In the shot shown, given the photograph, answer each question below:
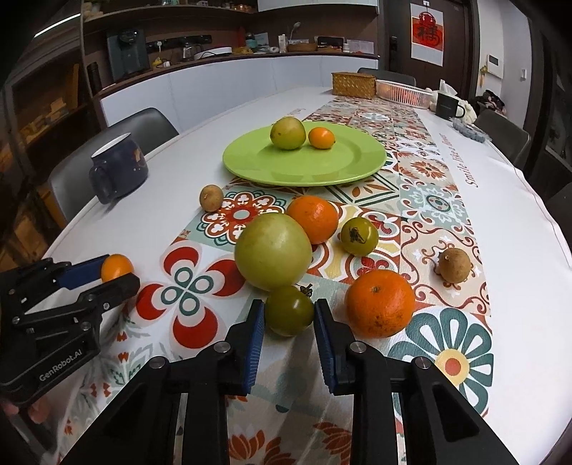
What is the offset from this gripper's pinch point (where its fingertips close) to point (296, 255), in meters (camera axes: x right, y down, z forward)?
(0.003, -0.031, -0.004)

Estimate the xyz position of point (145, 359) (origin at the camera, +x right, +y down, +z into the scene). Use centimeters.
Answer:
(-10.1, 7.9, 11.6)

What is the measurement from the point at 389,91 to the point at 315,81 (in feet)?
3.921

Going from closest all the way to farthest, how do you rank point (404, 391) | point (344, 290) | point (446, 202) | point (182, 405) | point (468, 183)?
1. point (404, 391)
2. point (182, 405)
3. point (344, 290)
4. point (446, 202)
5. point (468, 183)

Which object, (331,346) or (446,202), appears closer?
(331,346)

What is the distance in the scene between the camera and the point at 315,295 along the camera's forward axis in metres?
0.147

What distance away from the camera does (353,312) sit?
112mm

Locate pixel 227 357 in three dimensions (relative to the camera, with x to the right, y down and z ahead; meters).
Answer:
(-0.023, 0.042, 0.073)

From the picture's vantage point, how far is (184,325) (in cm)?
13.5

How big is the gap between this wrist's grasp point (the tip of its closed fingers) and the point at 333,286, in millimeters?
38

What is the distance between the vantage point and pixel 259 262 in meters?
0.123

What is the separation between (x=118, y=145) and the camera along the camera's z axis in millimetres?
223

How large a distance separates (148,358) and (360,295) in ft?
0.479

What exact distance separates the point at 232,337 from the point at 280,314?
0.106 ft

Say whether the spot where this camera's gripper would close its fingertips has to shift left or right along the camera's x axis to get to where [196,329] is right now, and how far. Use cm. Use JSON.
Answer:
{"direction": "left", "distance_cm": 6.4}

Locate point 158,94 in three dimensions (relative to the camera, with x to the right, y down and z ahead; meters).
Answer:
(-0.626, -0.724, 0.724)

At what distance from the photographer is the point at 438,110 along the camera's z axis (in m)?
0.559

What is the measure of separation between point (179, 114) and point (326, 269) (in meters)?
1.182

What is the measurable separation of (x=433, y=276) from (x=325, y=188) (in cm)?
14.3

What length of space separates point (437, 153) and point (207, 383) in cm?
44.4

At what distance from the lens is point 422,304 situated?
5.26 inches

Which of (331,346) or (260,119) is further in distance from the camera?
(260,119)

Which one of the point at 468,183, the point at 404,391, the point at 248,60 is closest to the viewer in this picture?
the point at 404,391

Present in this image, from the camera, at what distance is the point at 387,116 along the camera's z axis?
469 millimetres

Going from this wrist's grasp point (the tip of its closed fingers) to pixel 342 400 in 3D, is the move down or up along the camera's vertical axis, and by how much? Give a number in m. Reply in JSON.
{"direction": "down", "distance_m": 0.050}

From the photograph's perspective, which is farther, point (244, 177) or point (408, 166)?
point (408, 166)

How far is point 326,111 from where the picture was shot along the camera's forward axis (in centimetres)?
48.8
